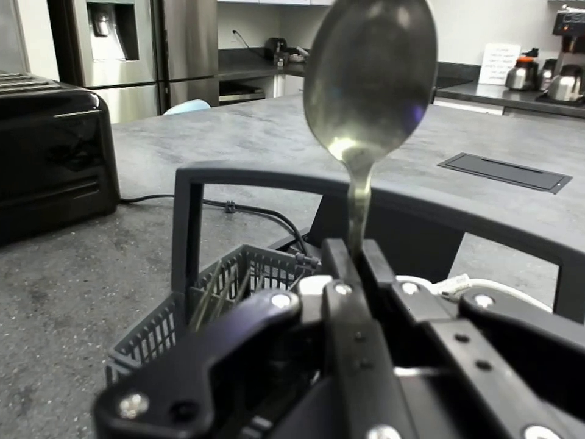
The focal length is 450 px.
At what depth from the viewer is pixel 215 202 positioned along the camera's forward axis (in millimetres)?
722

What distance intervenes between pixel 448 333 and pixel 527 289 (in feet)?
1.676

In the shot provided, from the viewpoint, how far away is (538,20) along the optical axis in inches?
109.95

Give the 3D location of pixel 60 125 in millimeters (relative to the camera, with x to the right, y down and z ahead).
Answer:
(-310, -125, 580)

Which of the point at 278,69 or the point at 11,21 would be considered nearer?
the point at 11,21

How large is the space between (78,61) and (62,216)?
6.548 feet

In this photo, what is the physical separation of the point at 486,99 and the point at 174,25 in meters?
1.867

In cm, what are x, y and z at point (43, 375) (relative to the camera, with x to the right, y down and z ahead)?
(-21.5, 13.5, 37.4)

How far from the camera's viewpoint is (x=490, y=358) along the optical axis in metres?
0.094

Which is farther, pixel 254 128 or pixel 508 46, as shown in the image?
pixel 508 46

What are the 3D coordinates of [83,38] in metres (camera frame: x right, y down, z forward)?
(-1.060, -0.916, 2.209)

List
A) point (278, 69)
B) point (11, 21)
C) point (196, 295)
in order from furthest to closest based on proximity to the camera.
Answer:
point (278, 69), point (11, 21), point (196, 295)

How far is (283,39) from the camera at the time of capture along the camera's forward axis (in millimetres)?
3992

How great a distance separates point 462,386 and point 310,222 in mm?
596

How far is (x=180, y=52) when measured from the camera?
270.6 centimetres

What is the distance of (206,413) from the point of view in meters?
0.085

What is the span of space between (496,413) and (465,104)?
2900mm

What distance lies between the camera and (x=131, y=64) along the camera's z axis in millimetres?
2459

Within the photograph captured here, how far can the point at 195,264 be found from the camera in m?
0.294

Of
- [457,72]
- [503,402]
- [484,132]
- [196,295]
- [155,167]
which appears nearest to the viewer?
[503,402]

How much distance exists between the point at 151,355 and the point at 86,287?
10.46 inches

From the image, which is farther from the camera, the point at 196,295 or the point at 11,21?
the point at 11,21

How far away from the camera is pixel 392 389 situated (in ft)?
0.267
